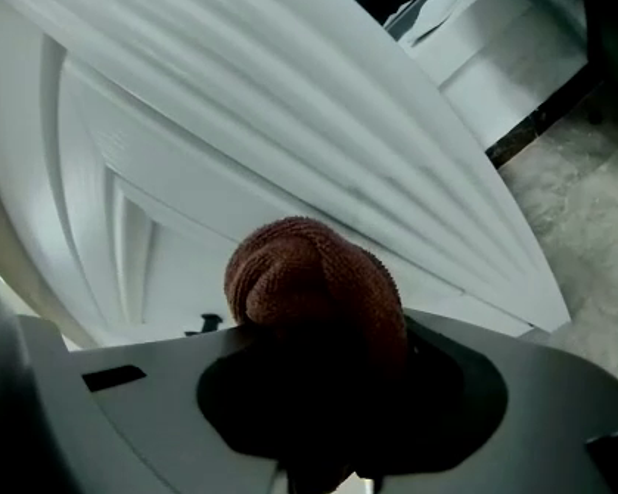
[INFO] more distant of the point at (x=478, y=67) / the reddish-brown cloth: The point at (x=478, y=67).
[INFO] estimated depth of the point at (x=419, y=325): 8 cm.
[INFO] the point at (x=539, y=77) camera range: 27 cm.
